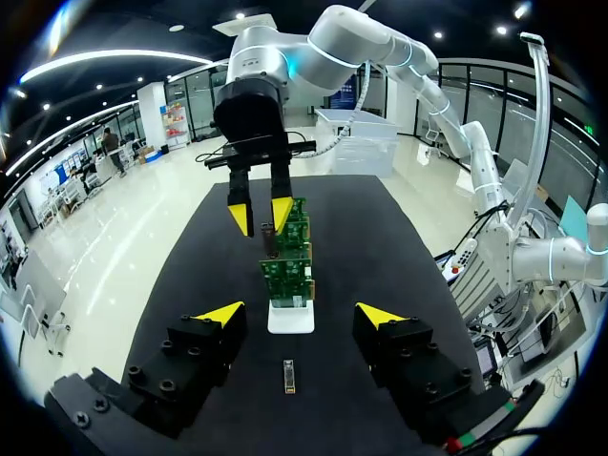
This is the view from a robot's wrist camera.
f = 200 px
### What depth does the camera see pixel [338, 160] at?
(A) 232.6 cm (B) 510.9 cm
(A)

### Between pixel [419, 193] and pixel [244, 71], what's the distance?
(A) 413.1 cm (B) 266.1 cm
(B)

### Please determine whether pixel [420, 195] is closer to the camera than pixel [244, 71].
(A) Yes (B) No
(B)

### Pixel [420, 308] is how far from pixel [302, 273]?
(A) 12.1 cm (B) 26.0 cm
(B)

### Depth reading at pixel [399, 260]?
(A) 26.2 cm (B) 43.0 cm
(B)

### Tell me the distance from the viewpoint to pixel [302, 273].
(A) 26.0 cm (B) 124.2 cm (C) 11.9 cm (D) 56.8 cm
(A)

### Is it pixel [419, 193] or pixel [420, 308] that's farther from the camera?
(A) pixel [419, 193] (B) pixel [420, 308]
(A)

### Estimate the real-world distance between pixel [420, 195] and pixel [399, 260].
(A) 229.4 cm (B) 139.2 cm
(A)

